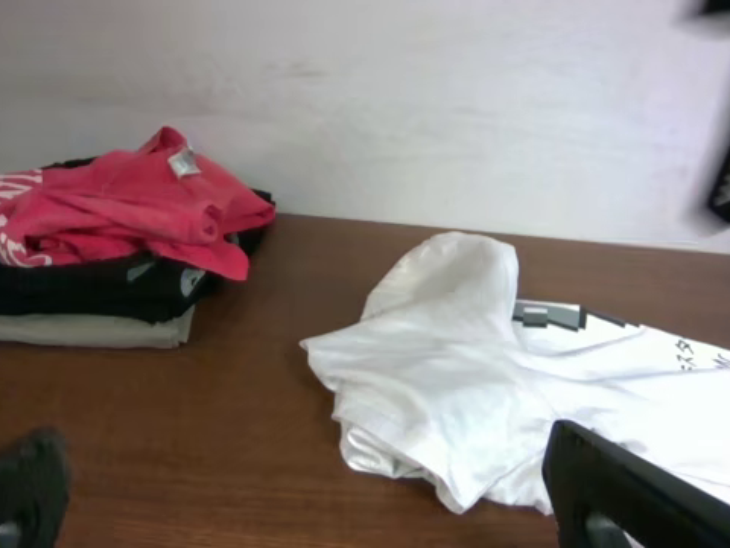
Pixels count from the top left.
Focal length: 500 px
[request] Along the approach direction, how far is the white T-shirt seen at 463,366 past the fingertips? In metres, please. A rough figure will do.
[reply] 0.20
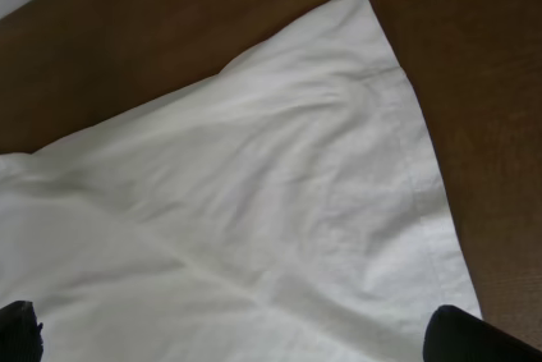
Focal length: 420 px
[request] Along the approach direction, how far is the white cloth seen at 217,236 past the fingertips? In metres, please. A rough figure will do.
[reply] 0.22
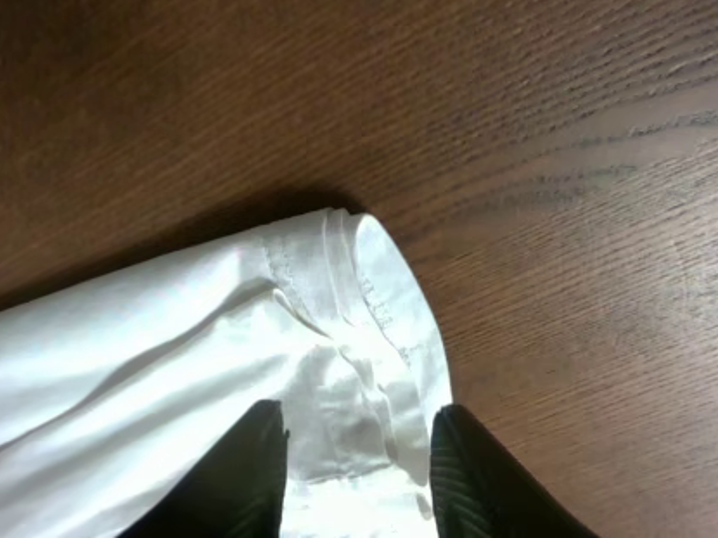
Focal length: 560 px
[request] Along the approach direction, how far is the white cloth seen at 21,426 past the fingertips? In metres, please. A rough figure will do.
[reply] 0.09
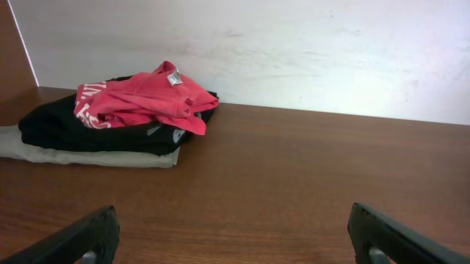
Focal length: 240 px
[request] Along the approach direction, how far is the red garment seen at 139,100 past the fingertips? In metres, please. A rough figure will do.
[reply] 0.31
